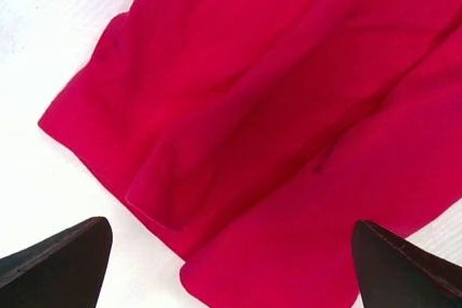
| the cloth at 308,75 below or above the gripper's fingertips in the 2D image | above |
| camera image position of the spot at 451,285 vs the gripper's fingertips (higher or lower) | lower |
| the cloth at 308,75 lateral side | right |
